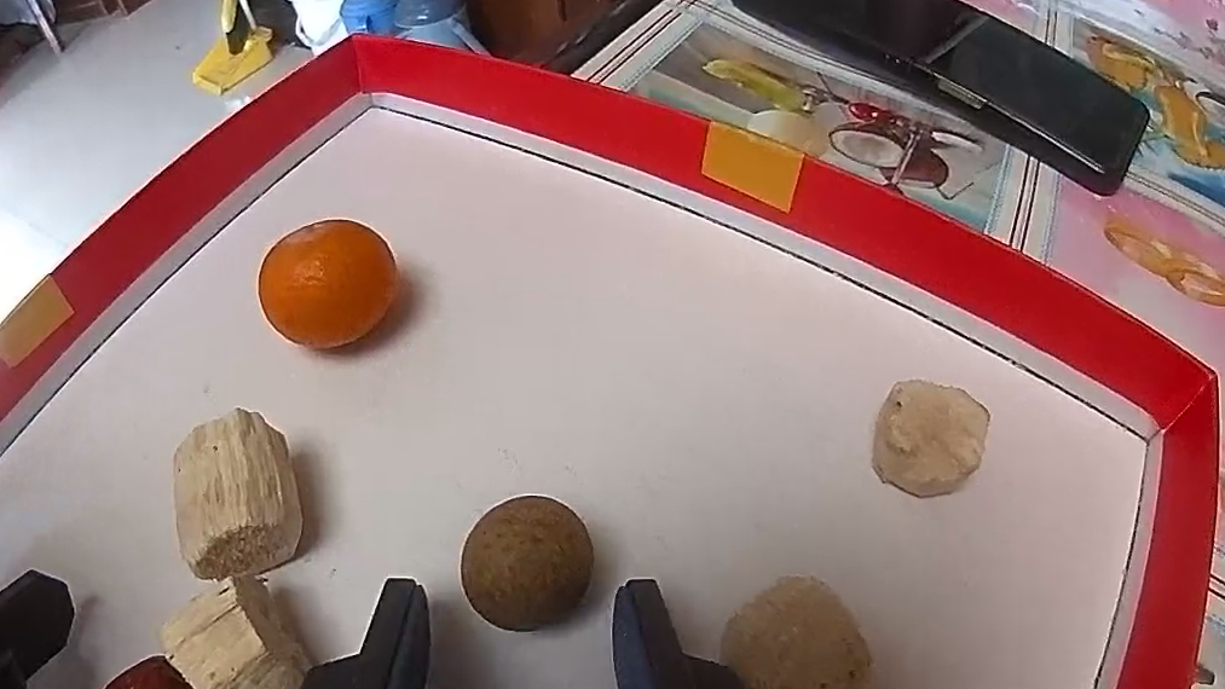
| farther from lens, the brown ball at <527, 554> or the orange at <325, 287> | orange |
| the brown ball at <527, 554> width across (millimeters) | 22 |
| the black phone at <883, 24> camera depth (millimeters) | 226 |
